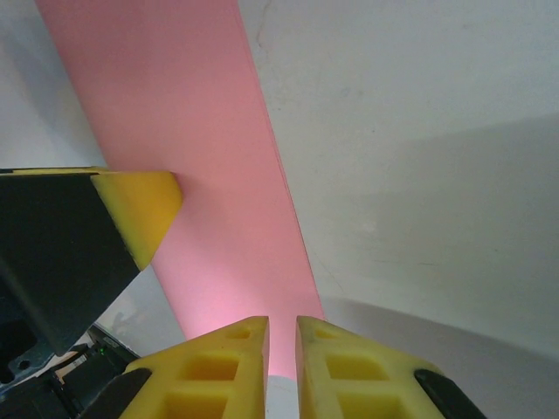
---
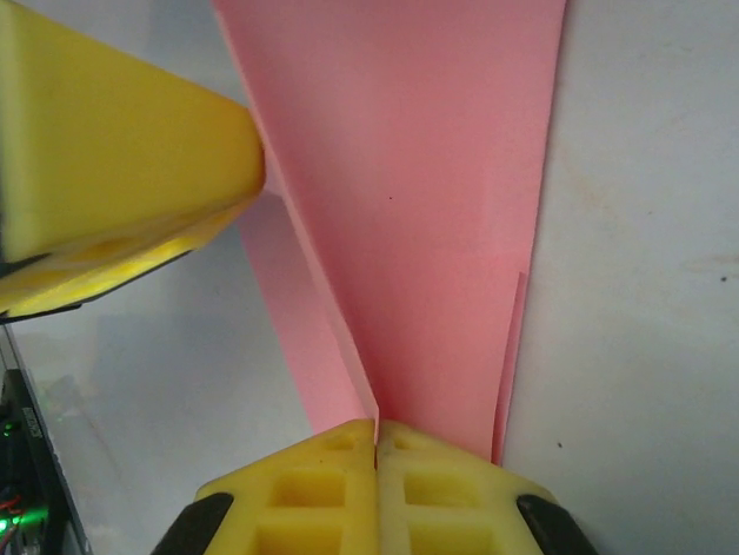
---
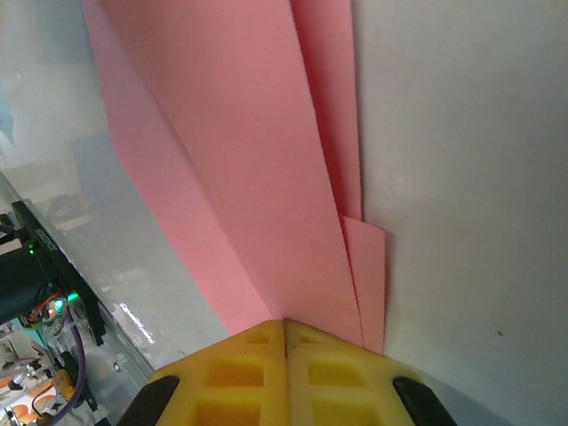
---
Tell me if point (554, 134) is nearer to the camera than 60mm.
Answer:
Yes
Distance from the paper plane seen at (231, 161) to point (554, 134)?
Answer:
60mm
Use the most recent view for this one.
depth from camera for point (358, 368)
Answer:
69mm
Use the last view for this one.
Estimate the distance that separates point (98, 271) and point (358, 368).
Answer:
223mm
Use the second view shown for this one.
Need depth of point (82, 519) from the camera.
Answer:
255mm
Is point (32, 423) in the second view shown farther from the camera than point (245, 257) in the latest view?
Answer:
Yes
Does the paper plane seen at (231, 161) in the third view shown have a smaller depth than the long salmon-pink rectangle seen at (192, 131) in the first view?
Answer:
Yes
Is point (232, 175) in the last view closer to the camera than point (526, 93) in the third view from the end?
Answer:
No
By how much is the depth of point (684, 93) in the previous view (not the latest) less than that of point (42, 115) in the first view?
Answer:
179mm
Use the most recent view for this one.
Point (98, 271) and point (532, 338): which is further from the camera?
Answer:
Point (98, 271)
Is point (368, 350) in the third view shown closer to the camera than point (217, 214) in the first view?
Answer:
Yes
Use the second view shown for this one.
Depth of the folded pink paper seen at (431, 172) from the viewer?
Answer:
96mm
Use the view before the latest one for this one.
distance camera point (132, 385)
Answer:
212mm
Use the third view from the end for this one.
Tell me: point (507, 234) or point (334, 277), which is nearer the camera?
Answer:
Point (507, 234)
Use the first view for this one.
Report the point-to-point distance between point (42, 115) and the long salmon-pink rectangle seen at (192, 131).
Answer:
180mm
